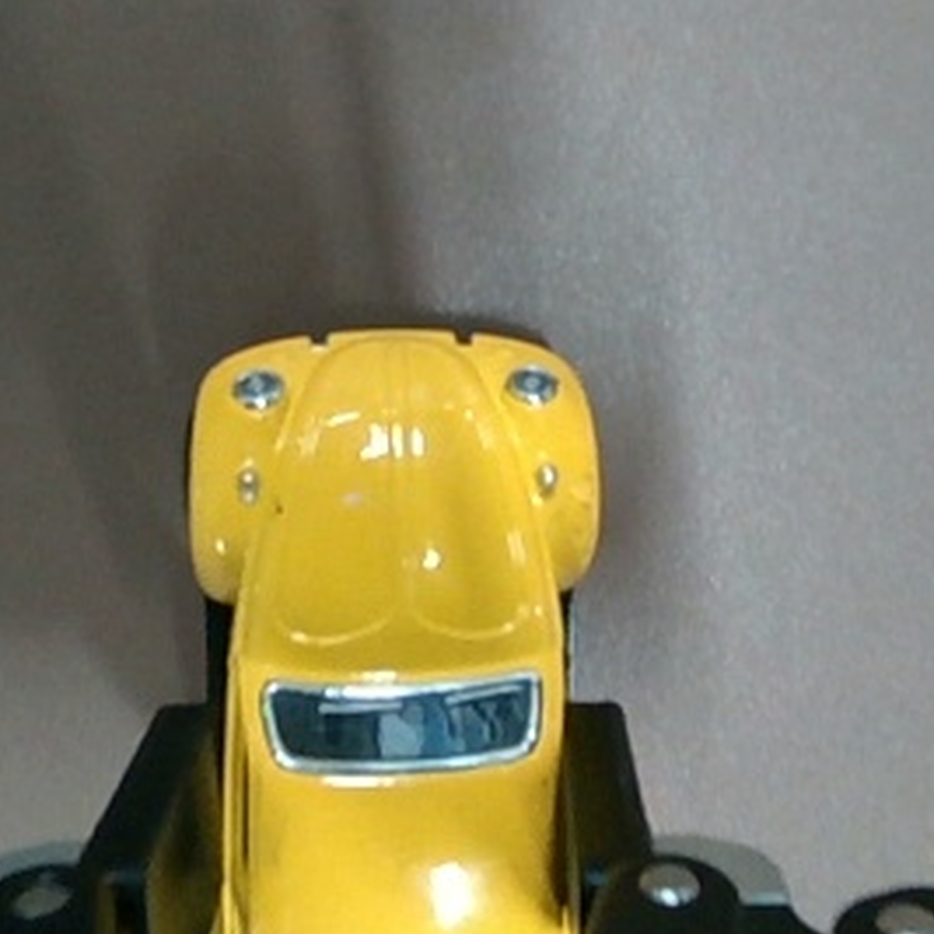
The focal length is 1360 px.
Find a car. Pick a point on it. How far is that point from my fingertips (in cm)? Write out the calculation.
Where the fingertips would meet: at (391, 767), depth ≈ 16.4 cm
Car: at (390, 480), depth ≈ 14.4 cm
Ahead = object depth - fingertip depth = 14.4 - 16.4 = -2.0 cm
Right of the fingertips ≈ 0.1 cm
Down from the fingertips ≈ -3.8 cm
Distance = √(ahead² + right² + down²) = √((-2.0)² + 0.1² + (-3.8)²) = 4.3 cm
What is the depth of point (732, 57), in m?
0.164
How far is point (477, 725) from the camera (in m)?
0.139
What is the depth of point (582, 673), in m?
0.173
